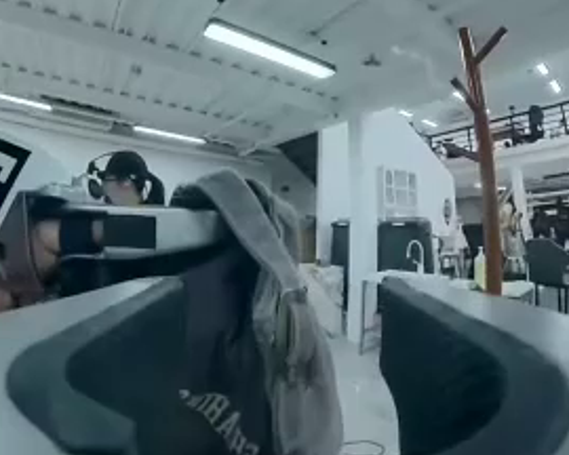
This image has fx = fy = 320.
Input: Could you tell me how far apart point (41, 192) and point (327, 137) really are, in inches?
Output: 175.9 in
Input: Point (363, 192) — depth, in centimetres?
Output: 368.0 cm
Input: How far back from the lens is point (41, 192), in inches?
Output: 7.2 in
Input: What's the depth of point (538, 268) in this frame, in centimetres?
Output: 239.7 cm
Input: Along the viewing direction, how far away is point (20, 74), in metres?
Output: 3.242 m
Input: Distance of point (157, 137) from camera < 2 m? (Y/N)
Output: N
